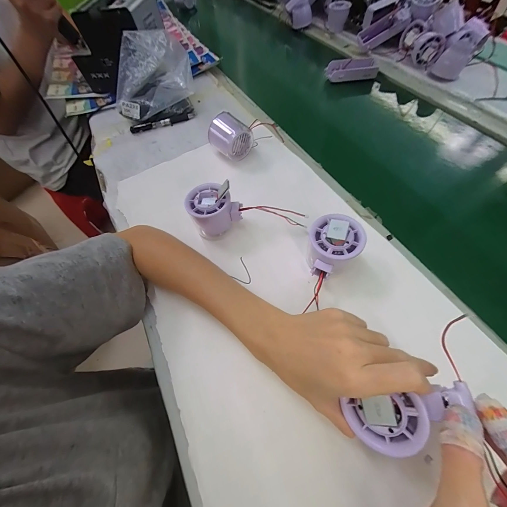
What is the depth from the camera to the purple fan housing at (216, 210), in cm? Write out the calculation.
Edge pixels: (198, 185), (225, 232)
Real size across the line of sight ≈ 7.3 cm
Size in pixels = sqrt((225 - 198)^2 + (232 - 185)^2) = 54 px
Focal length ≈ 230 px
Distance from the camera = focal length * real size / size in pixels = 230 * 7.3 / 54 = 31.1 cm
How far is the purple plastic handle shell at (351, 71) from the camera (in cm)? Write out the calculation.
Edge pixels: (324, 72), (378, 67)
Real size across the line of sight ≈ 12.6 cm
Size in pixels = sqrt((378 - 324)^2 + (72 - 67)^2) = 54 px
Distance from the camera = focal length * real size / size in pixels = 230 * 12.6 / 54 = 53.7 cm
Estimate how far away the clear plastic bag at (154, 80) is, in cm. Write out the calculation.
Edge pixels: (145, 30), (145, 120)
Real size across the line of sight ≈ 18.5 cm
Size in pixels = 120 - 30 = 90 px
Distance from the camera = focal length * real size / size in pixels = 230 * 18.5 / 90 = 47.3 cm
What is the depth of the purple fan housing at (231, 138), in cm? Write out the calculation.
Edge pixels: (211, 122), (250, 150)
Real size across the line of sight ≈ 8.3 cm
Size in pixels = sqrt((250 - 211)^2 + (150 - 122)^2) = 48 px
Distance from the camera = focal length * real size / size in pixels = 230 * 8.3 / 48 = 39.8 cm
